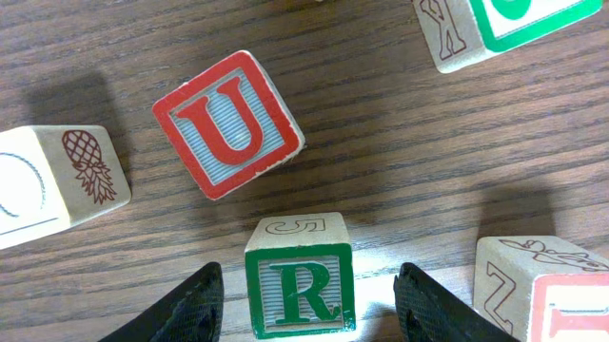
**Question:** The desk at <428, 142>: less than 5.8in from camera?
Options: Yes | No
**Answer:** Yes

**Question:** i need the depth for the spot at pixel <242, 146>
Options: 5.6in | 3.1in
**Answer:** 3.1in

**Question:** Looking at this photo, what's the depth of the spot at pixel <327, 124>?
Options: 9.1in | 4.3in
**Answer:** 4.3in

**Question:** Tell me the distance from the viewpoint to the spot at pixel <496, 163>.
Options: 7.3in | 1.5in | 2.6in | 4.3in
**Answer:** 4.3in

